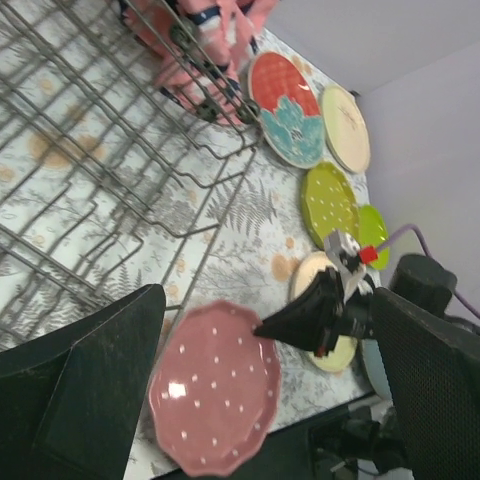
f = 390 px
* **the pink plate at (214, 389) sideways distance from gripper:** left 64 mm
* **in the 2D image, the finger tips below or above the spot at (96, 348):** above
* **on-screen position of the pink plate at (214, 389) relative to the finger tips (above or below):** below
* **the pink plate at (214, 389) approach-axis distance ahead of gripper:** 85 mm
